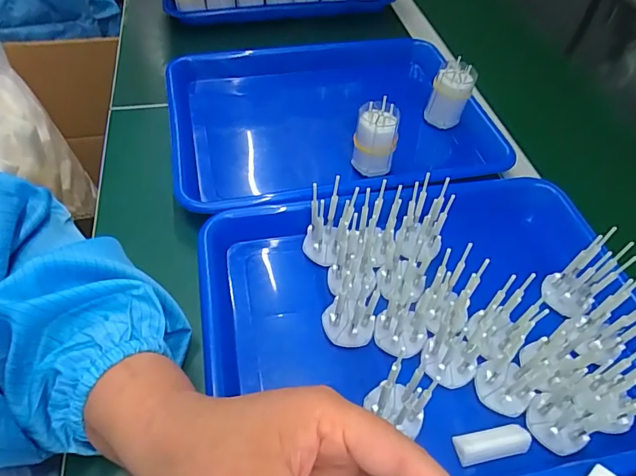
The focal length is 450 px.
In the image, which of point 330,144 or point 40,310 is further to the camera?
point 330,144

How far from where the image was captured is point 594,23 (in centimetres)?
155.9

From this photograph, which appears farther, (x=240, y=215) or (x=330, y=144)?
(x=330, y=144)

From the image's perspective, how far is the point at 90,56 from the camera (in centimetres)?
68.2

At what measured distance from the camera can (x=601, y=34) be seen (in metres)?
1.579

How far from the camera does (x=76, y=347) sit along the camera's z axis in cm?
23.9

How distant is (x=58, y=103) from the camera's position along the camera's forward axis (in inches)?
29.12

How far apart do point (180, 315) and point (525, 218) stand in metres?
0.322

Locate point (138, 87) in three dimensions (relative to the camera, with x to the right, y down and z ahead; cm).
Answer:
(-28.6, -24.0, 71.7)

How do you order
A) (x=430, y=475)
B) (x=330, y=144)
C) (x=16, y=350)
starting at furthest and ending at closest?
(x=330, y=144) → (x=16, y=350) → (x=430, y=475)

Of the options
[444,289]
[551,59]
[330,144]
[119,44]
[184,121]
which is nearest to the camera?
[444,289]

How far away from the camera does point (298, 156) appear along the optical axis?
0.578 meters

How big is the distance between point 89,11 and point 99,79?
16.63 inches

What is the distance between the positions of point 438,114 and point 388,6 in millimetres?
268

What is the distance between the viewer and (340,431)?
18.7 cm

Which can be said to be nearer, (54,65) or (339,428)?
(339,428)

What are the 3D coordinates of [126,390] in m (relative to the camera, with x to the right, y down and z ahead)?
(-0.094, 0.075, 0.221)

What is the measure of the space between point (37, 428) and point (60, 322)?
5.7 cm

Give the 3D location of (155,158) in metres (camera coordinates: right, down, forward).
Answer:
(-0.204, -0.100, 0.568)

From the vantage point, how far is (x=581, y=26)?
1.589 metres

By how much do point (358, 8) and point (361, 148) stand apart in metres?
0.350

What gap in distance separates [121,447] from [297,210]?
229mm

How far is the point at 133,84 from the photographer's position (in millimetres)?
715
